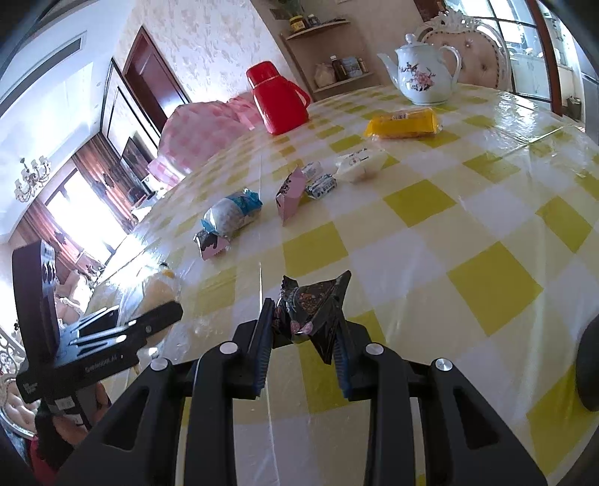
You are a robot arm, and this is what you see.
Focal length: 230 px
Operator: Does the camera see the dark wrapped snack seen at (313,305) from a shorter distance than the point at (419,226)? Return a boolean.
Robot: True
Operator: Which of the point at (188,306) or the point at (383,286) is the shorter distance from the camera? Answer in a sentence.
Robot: Of the point at (188,306) and the point at (383,286), nearest the camera position is the point at (383,286).
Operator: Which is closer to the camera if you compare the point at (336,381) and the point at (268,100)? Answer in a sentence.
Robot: Checking the point at (336,381) against the point at (268,100), the one with less depth is the point at (336,381).
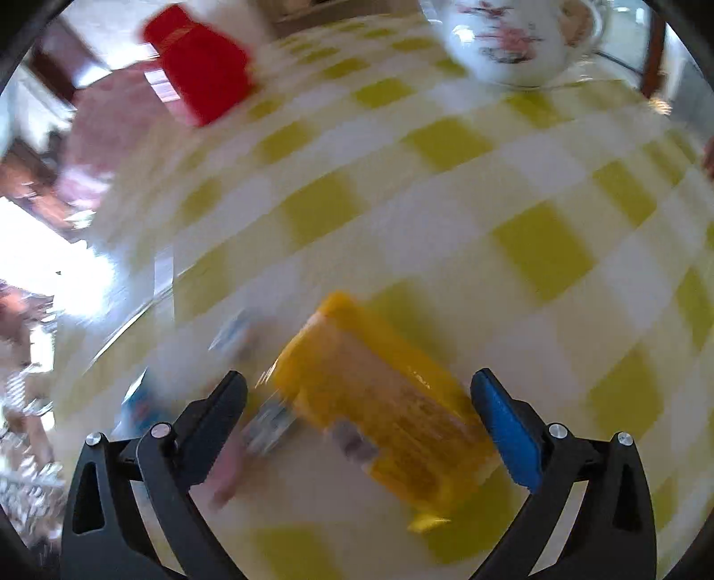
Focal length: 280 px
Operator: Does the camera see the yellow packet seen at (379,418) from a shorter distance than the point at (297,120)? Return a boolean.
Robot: True
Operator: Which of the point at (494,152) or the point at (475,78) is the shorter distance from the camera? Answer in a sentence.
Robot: Of the point at (494,152) and the point at (475,78), nearest the camera position is the point at (494,152).
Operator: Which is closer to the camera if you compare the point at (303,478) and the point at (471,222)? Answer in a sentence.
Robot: Checking the point at (303,478) against the point at (471,222), the one with less depth is the point at (303,478).
